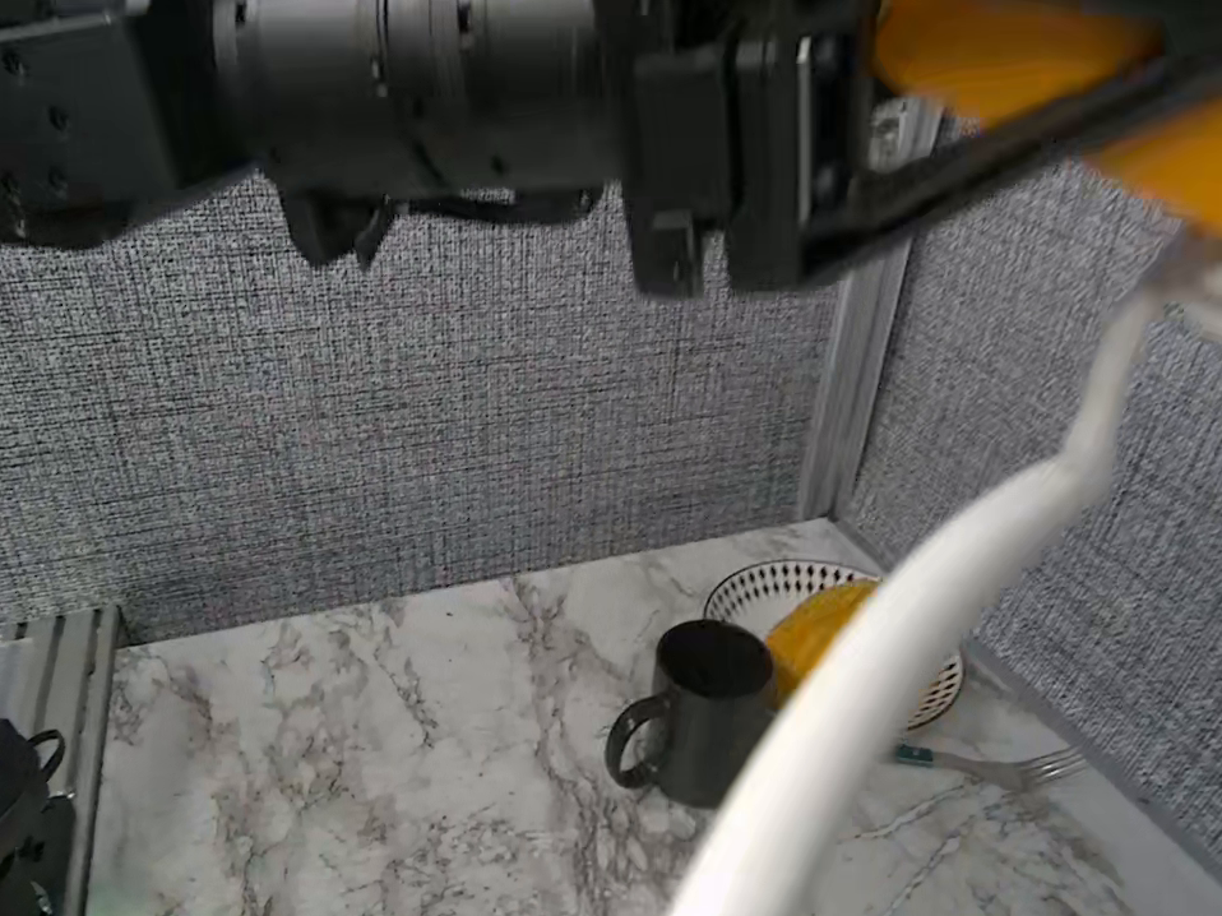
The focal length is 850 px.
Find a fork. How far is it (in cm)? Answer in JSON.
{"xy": [1030, 771], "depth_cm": 65.0}
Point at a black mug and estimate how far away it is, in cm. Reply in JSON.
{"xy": [714, 727], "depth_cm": 56.5}
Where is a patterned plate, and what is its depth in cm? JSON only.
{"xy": [765, 590], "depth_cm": 78.2}
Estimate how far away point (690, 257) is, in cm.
16.5
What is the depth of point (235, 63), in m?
0.198
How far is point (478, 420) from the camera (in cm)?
79.7
